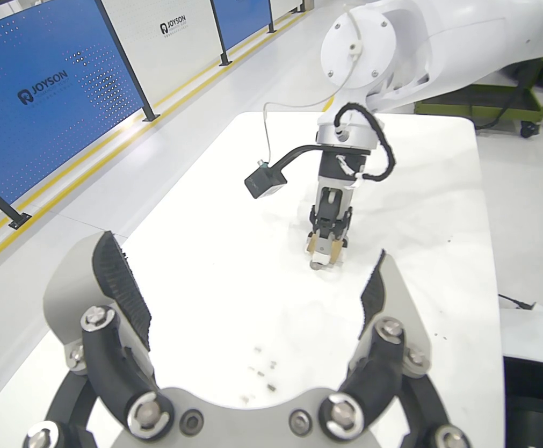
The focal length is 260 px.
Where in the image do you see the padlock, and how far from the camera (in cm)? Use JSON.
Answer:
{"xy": [322, 249], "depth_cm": 36.2}

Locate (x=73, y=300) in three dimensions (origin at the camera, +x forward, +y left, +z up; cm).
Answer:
(7.4, 6.2, -2.4)

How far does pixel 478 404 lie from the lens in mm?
245

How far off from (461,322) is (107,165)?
236.2cm

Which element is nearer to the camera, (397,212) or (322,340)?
(322,340)

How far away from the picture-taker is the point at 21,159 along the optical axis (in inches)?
62.34

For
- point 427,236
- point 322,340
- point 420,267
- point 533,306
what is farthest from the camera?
point 533,306

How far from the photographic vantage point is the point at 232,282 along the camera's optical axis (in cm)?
38.5

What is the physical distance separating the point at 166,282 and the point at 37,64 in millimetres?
2132

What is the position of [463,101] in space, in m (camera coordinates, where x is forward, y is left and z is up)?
(1.525, -1.100, 0.700)

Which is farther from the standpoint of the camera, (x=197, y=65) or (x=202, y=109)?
(x=197, y=65)

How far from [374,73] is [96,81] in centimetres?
243.2

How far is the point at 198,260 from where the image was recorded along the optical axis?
1.392ft

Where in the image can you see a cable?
[266, 125]

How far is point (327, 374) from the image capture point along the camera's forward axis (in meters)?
0.28

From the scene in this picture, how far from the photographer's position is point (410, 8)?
247 millimetres

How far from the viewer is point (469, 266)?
354mm

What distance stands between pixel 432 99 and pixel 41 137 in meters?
2.58

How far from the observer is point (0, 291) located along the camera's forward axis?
1.24 metres
